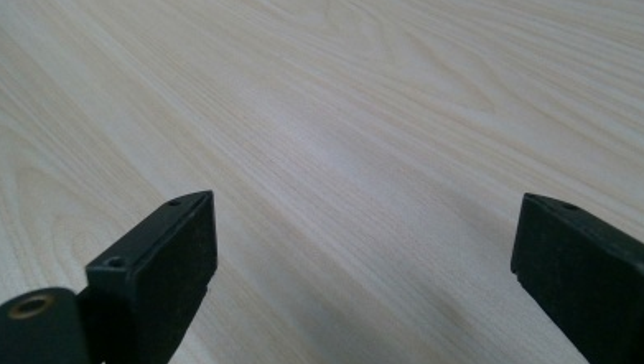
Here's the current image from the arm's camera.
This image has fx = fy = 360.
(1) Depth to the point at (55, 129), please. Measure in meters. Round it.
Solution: 0.18
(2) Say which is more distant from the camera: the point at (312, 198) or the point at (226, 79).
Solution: point at (226, 79)
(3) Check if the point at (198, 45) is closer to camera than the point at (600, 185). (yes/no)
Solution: No.
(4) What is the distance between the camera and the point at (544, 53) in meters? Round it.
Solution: 0.18
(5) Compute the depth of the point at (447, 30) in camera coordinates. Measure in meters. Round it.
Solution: 0.20
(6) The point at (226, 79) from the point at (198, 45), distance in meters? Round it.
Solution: 0.04
